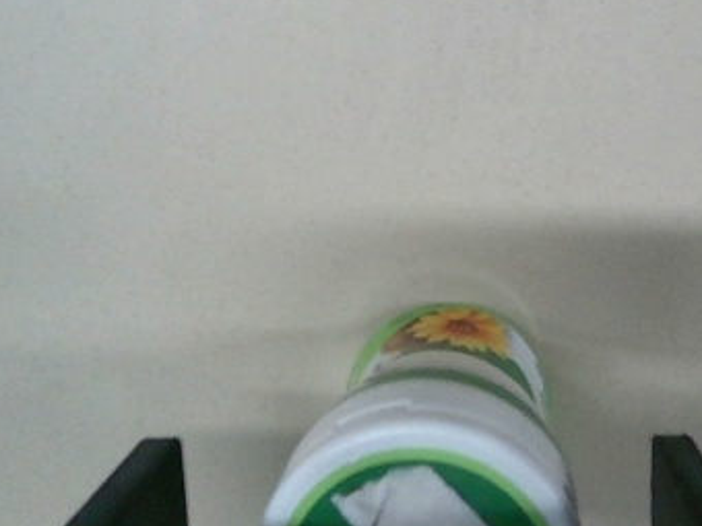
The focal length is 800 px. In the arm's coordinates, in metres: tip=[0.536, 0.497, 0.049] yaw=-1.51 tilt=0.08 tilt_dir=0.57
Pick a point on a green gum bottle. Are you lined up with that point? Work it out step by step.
Green gum bottle: pixel (422, 510)
Going straight down, the gripper lands at: (422, 443)
Offset right in the image: about 0.003 m
Offset up in the image: about 0.002 m
Image right, in the arm's axes = (cos(yaw), sin(yaw)) = (cos(-1.51), sin(-1.51)) = (0.061, -0.998)
Image up, in the arm's axes = (-sin(yaw), cos(yaw)) = (0.998, 0.061)
Move = offset right * image right + offset up * image up = 0.003 * (0.061, -0.998) + 0.002 * (0.998, 0.061) = (0.002, -0.003) m
Target = tip + move = (0.536, 0.497) + (0.002, -0.003) = (0.538, 0.494) m
Distance to move = sqrt(0.002^2 + (-0.003)^2) = 0.004 m
Lined up (within 0.02 m)? 0.004 < 0.02, so yes
